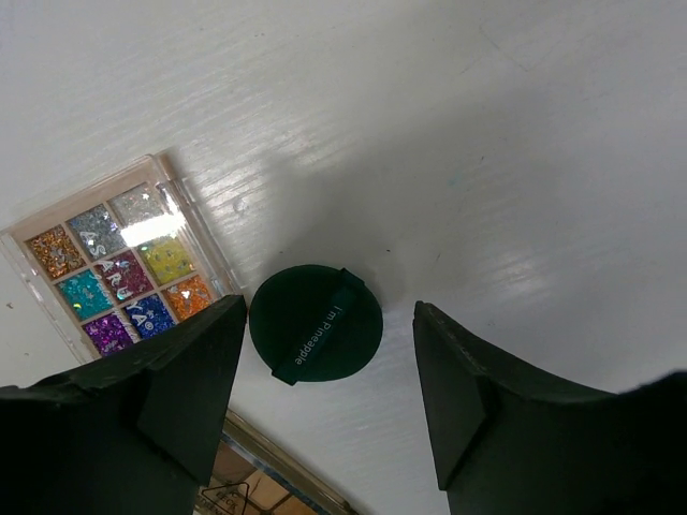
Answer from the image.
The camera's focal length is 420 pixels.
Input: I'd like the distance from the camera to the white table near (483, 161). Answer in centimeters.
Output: 14.9 centimeters, roughly.
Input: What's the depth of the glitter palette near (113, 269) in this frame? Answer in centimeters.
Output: Depth: 16.2 centimeters.
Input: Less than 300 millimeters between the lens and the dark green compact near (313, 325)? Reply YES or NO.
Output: YES
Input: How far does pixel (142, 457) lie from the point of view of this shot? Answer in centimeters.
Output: Close to 7.6 centimeters.
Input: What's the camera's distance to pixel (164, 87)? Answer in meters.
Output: I'd say 0.146 meters.
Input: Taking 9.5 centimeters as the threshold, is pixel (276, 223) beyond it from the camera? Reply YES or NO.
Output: YES
